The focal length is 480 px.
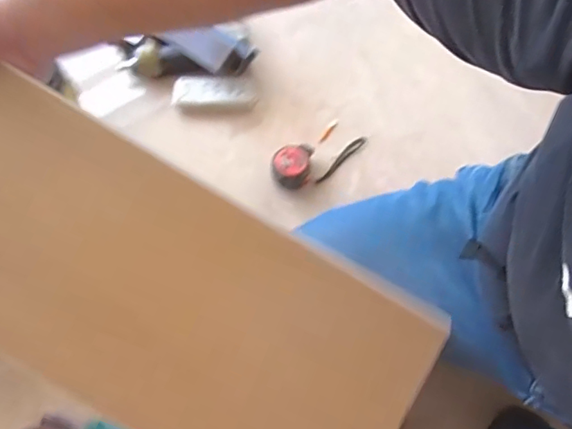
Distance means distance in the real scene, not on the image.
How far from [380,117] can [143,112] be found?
0.42 m

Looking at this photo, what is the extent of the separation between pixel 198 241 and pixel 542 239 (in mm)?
238

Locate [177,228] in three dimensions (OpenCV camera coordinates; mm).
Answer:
(-81, 11, 362)

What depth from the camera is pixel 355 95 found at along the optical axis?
86.9 cm

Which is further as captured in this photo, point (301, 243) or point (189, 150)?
point (189, 150)

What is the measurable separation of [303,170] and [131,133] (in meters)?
0.31

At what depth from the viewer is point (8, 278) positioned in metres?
0.35

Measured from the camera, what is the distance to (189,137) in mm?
848

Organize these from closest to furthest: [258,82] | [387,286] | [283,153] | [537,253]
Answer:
[537,253] < [387,286] < [283,153] < [258,82]

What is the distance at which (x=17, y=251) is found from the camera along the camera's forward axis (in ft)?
1.18

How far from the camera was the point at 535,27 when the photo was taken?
7.54 inches

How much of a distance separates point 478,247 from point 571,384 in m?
0.14

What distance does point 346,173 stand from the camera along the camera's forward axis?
0.81m

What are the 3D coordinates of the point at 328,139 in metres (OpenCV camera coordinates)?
(0.075, -0.133, 0.860)

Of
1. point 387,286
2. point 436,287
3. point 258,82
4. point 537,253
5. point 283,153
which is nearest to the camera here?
point 537,253

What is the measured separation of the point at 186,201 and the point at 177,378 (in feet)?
0.41

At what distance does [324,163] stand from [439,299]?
37.2 centimetres

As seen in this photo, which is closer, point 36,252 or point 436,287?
point 36,252

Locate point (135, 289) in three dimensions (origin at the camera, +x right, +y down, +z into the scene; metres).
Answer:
(-0.110, 0.055, 0.356)

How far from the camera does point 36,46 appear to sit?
0.38 metres

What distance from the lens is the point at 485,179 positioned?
0.55 meters

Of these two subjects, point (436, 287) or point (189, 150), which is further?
point (189, 150)

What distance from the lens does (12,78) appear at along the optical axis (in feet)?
1.22
